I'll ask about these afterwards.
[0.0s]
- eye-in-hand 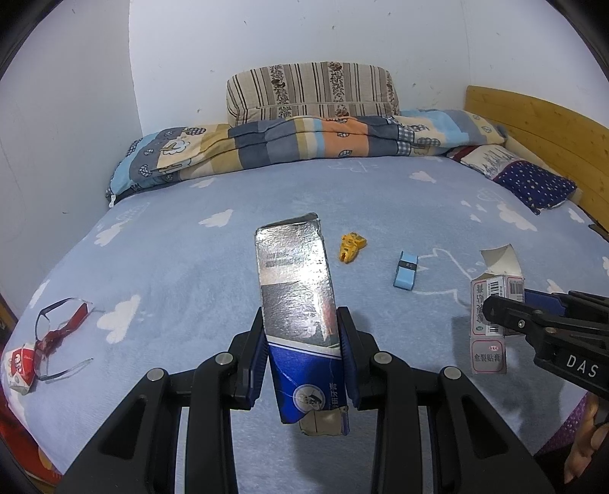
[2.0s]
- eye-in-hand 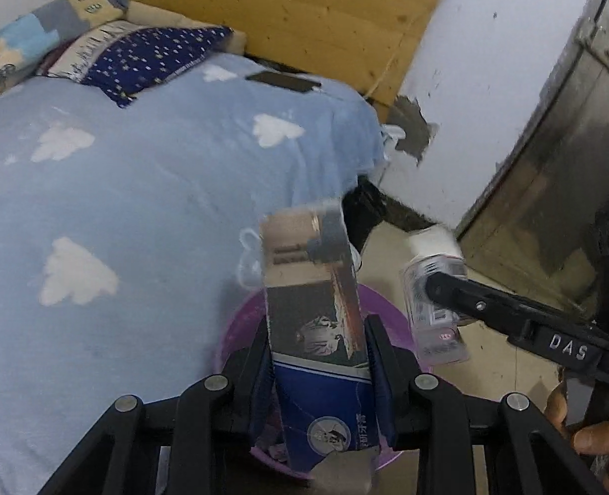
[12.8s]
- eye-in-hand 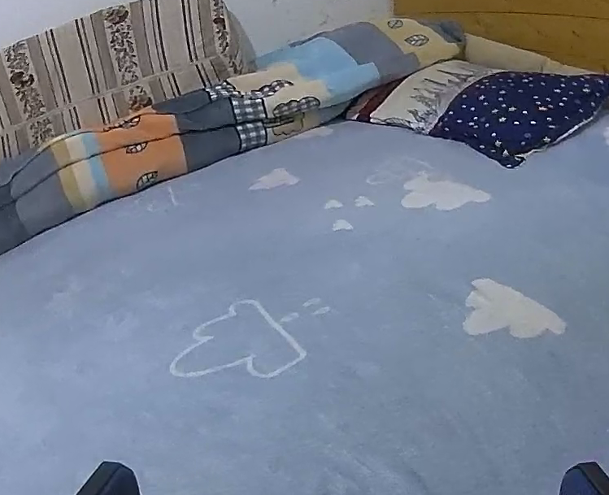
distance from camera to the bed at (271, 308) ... 49.6 cm
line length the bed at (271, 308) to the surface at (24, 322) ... 36.1 cm
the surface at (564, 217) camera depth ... 55.3 cm
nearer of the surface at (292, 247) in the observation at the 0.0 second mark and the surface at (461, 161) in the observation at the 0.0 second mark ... the surface at (292, 247) in the observation at the 0.0 second mark
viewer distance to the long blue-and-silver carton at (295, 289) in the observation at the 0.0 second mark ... 10.2 cm
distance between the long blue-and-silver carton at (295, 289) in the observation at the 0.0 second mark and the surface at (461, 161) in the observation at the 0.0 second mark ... 99.3 cm
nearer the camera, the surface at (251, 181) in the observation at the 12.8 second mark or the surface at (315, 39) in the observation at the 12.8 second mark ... the surface at (251, 181) in the observation at the 12.8 second mark
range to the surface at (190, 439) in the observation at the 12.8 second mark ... 35.7 cm
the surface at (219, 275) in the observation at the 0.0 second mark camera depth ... 32.8 cm
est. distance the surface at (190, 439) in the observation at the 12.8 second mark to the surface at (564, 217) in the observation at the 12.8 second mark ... 48.9 cm
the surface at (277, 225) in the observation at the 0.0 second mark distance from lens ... 11.2 cm
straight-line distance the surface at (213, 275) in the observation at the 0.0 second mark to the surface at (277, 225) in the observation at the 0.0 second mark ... 25.4 cm
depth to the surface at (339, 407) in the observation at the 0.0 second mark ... 8.6 cm
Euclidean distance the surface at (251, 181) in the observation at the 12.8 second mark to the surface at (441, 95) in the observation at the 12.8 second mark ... 43.3 cm
